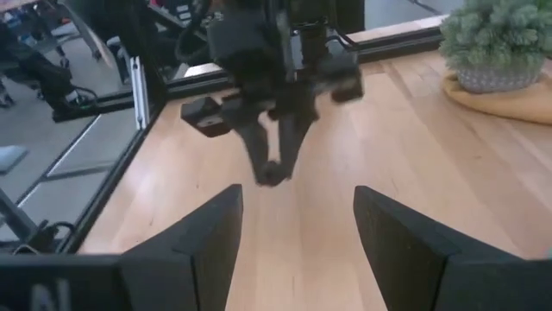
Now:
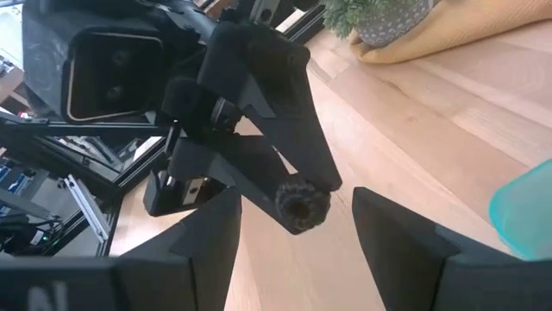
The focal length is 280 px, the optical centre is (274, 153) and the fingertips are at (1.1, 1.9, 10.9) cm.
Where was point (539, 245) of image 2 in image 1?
out of view
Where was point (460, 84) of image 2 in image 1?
[531, 151]
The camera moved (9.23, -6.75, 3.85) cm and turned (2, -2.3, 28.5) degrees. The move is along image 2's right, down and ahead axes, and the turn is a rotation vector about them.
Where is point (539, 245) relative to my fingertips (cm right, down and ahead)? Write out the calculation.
In image 1: out of view, so can't triangulate
Depth by eye ~ 12.9 cm
Right of the camera ~ 12.4 cm
Down from the camera ~ 4.3 cm
Offset = (right, down, depth) - fingertips = (12.4, 4.3, 12.9) - (1.1, 1.9, 10.9) = (11.3, 2.4, 2.0) cm
Between the fingers? no
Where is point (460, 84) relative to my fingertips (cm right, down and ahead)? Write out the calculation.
In image 1: (531, 151)
Lens distortion: small
Corrected for the turn = (531, 151) rotated by (-2, 2.3, -28.5) degrees = (519, 32)
Parallax in x = 519 - 460 = 59 px
Pixels from centre = 519 - 274 = 245 px
Depth = (focal length * move right - pixels from centre * move ahead) / parallax = (280 * 9.23 - 245 * 3.85) / 59 = (2584.4 - 943.25) / 59 = 1641.15 / 59 = 27.8 cm
Right of the camera ~ 18.7 cm
Down from the camera ~ -6.9 cm
Offset = (right, down, depth) - fingertips = (18.7, -6.9, 27.8) - (1.1, 1.9, 10.9) = (17.6, -8.8, 16.9) cm
Between the fingers? no
